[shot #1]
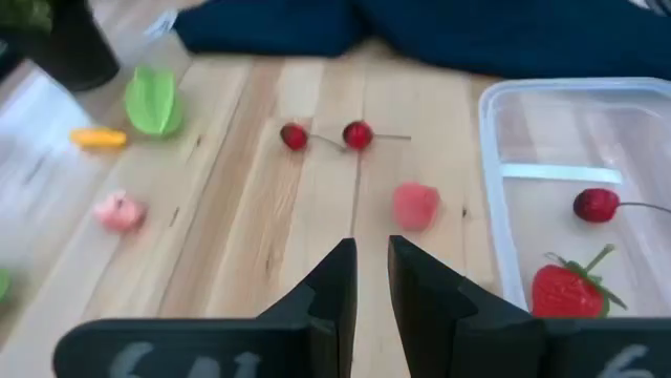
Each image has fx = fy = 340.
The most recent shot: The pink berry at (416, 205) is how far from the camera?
Close to 221 millimeters.
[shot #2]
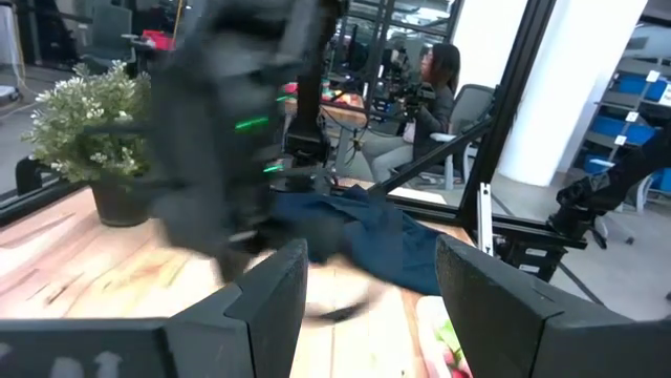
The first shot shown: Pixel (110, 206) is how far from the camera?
I'd say 248 millimeters.
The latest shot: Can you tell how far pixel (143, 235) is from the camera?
I'd estimate 494 millimeters.
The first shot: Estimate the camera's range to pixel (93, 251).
253 millimeters, roughly.
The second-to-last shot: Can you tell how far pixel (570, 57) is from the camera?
Maybe 299 millimeters.
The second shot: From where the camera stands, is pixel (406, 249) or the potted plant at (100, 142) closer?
Looks like the potted plant at (100, 142).
